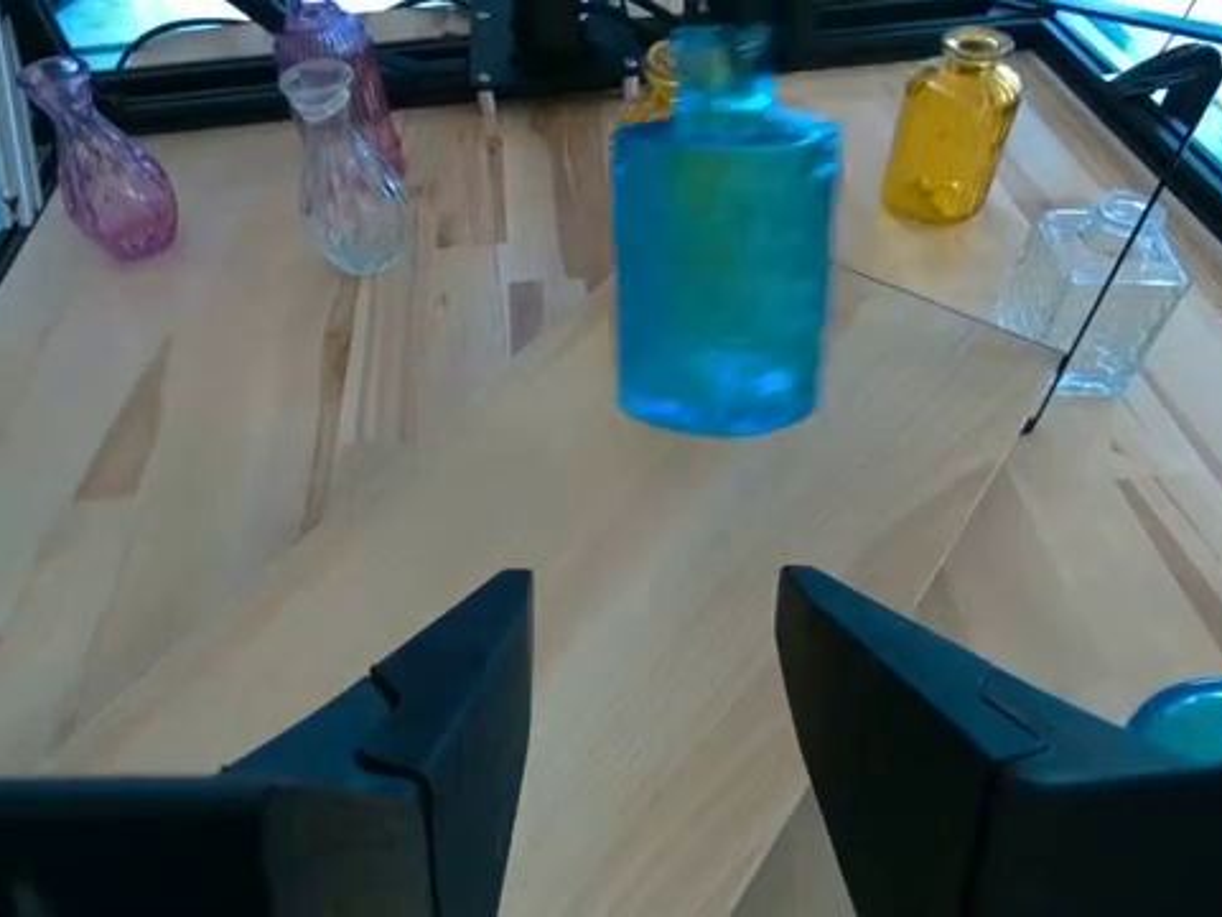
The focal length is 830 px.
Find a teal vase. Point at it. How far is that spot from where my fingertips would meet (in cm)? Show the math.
Where the fingertips would meet: at (664, 602), depth ≈ 10.9 cm
Teal vase: at (724, 255), depth ≈ 22.3 cm
Ahead = object depth − fingertip depth = 22.3 − 10.9 = 11.4 cm
Right of the fingertips ≈ 2.7 cm
Down from the fingertips ≈ -7.3 cm
Total distance = √(ahead² + right² + down²) = √(11.4² + 2.7² + (-7.3)²) = 13.8 cm
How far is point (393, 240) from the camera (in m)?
0.488
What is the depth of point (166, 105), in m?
0.617
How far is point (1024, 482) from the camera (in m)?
0.370
